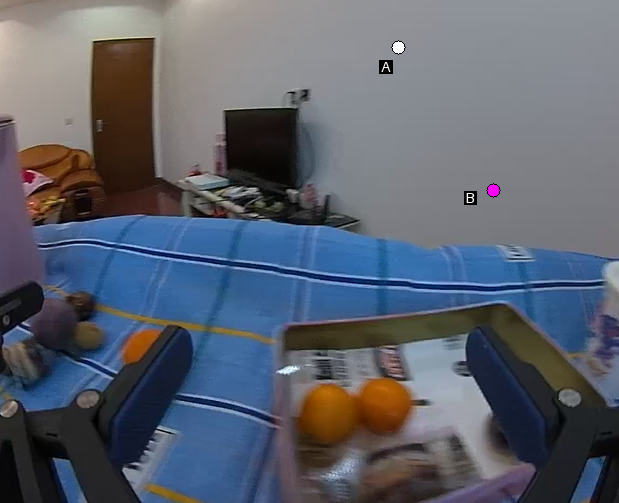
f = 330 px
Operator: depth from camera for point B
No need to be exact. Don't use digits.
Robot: forty-two inches
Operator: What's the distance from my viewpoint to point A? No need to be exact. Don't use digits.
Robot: forty-seven inches
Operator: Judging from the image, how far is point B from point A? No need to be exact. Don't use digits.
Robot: twenty-nine inches
